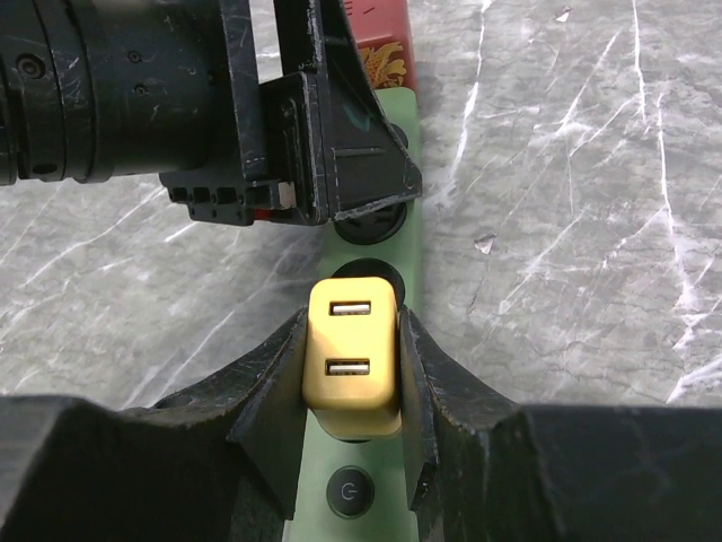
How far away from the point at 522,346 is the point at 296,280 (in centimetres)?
11.1

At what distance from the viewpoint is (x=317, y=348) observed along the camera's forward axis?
0.109 m

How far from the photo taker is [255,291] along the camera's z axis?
224mm

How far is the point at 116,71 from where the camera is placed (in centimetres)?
12.2

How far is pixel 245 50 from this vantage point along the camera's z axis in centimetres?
13.5

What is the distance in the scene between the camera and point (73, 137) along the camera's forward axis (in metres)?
0.121

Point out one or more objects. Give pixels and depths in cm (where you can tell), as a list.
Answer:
- strip (404,136)
- round power button (350,494): 6.0 cm
- yellow plug (352,361)

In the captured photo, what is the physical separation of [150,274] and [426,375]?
20.1cm

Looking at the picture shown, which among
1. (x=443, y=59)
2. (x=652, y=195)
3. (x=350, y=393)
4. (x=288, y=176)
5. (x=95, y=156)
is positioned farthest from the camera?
(x=443, y=59)

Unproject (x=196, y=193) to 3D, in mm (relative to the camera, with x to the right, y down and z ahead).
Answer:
(-64, -28, 165)

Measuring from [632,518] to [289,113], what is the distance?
140 millimetres

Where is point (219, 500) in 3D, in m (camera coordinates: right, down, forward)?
(-0.012, 0.019, 0.036)

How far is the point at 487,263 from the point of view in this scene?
0.205 meters

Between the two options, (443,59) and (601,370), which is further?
(443,59)

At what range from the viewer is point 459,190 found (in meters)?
0.227

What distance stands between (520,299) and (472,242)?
0.036 metres

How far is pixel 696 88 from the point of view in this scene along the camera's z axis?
0.227 meters

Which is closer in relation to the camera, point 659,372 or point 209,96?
point 209,96
